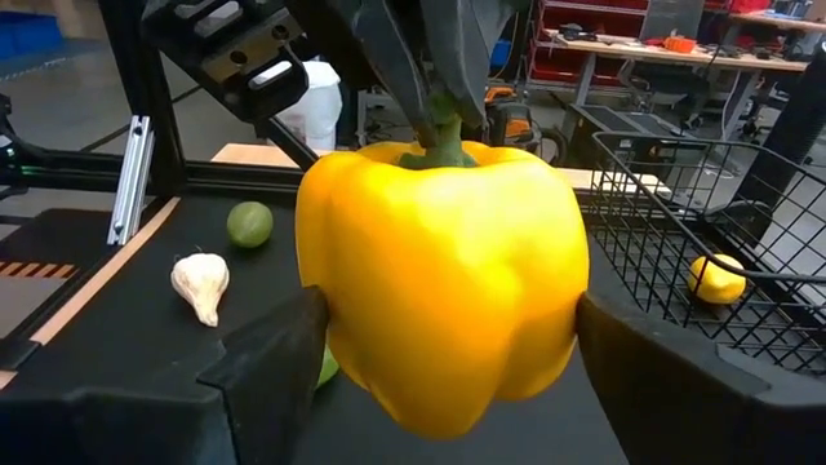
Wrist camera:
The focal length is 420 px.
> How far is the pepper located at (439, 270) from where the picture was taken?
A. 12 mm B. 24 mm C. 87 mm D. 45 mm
C. 87 mm
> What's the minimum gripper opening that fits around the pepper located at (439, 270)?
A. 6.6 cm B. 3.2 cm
A. 6.6 cm
